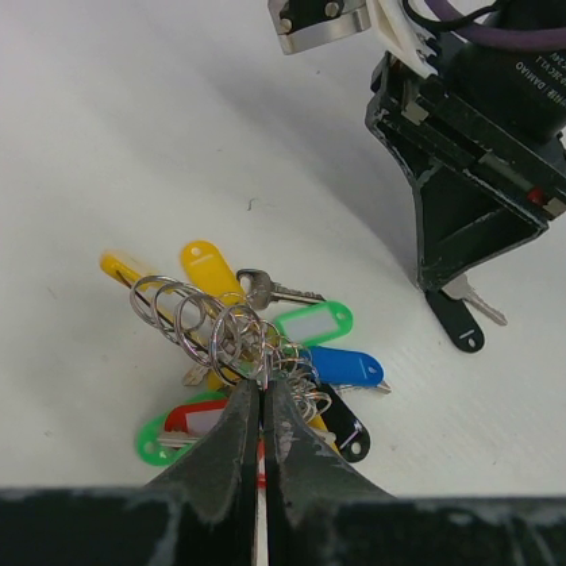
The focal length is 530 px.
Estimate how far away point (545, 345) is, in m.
0.323
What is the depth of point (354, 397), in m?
0.281
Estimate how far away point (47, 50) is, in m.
0.318
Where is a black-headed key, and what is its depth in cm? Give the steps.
Pixel: (459, 322)
Edge pixels: (438, 291), (476, 351)
Span in pixels = √((476 − 438)² + (351 − 291)²) = 71 px
Actual span ≈ 4.2 cm
Depth = focal length × actual span / span in pixels = 530 × 4.2 / 71 = 31.4 cm
